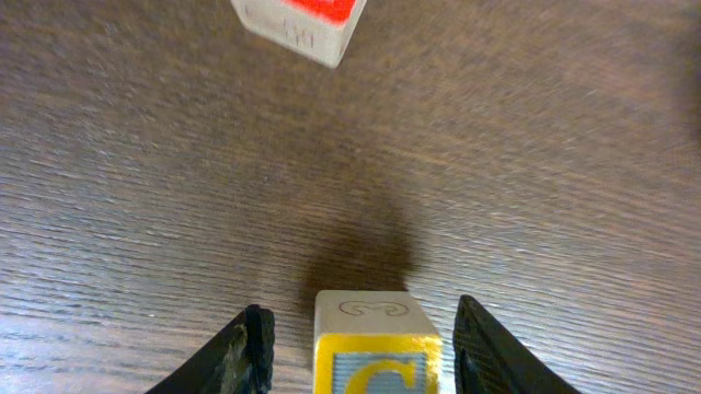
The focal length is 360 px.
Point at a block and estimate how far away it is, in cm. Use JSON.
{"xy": [376, 334], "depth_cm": 8.1}
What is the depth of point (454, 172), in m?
0.112
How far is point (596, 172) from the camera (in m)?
0.117
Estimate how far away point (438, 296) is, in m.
0.115
